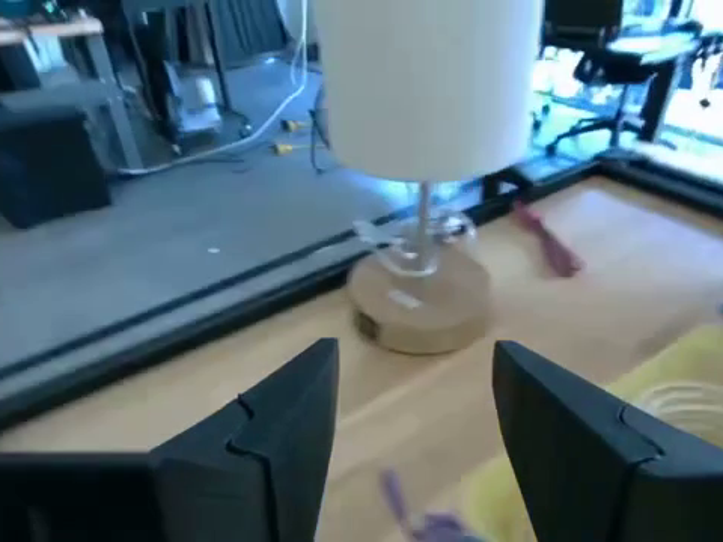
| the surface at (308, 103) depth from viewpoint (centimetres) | 397.3 |
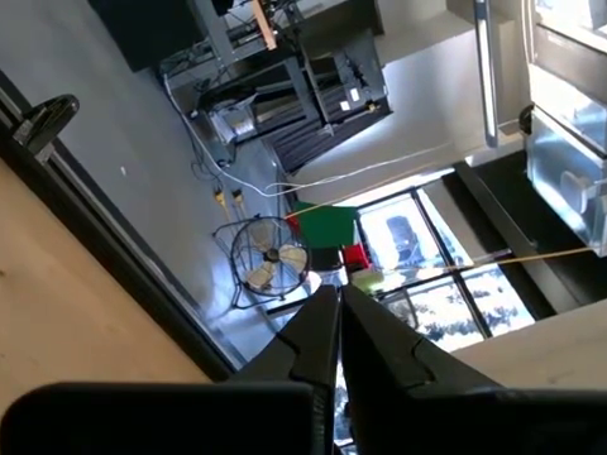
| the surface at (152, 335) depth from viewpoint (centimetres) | 36.1 |
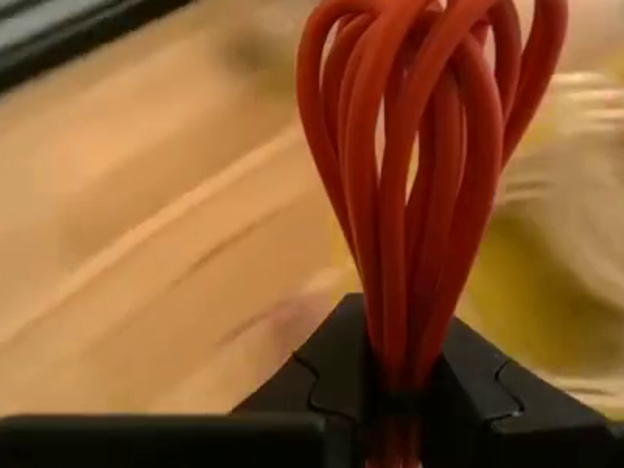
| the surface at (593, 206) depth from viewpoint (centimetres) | 26.4 |
